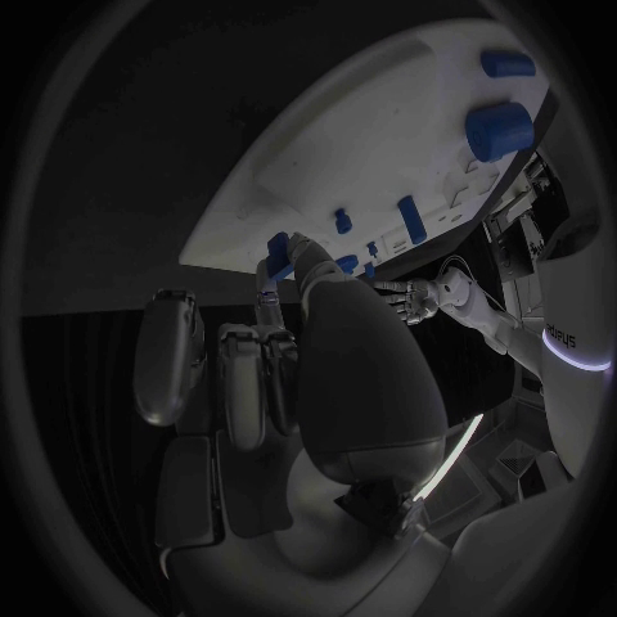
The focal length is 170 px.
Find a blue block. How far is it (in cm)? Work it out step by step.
Pixel: (411, 219)
Edges: (404, 198), (421, 241)
Size in pixels = sqrt((421 - 404)^2 + (241 - 198)^2) = 46 px
Physical size ≈ 3.7 cm
Distance = focal length * physical size / size in pixels = 170 * 3.7 / 46 = 13.7 cm
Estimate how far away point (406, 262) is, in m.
0.503
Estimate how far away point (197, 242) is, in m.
0.131
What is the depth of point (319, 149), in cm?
7.8
